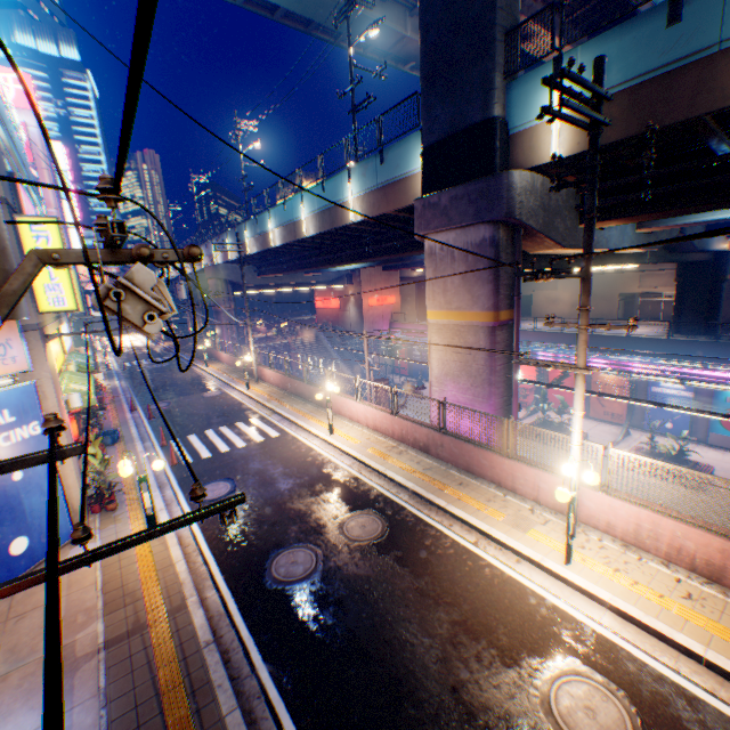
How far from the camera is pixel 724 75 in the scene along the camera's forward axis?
7.50 m

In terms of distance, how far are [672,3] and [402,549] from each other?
13.7 m

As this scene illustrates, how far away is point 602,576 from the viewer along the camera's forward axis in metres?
7.58

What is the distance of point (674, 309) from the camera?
3250 centimetres

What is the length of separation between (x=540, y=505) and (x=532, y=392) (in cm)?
2667

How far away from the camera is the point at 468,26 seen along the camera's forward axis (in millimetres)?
10977

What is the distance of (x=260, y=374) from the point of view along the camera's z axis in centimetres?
2638

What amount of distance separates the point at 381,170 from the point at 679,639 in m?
17.0

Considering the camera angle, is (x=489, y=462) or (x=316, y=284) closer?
(x=489, y=462)

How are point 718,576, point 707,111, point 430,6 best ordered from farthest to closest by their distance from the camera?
point 430,6
point 707,111
point 718,576

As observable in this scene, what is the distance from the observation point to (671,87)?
8.16 m

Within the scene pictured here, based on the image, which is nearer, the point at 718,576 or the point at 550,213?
the point at 718,576

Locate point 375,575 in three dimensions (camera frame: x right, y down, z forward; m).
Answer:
(0.25, 4.77, 8.28)

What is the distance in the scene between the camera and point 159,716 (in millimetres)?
5570

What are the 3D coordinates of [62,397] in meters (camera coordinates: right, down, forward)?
(-8.75, 0.94, 10.55)

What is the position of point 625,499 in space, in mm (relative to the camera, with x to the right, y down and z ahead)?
(5874, 3021, 8227)

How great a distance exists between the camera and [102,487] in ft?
36.2

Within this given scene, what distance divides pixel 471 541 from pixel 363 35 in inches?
869

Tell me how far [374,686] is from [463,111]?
581 inches

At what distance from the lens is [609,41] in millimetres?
8867

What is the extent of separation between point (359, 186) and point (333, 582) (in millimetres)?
16202

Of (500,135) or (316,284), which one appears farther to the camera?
(316,284)

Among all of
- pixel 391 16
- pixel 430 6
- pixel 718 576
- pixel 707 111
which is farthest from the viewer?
pixel 391 16
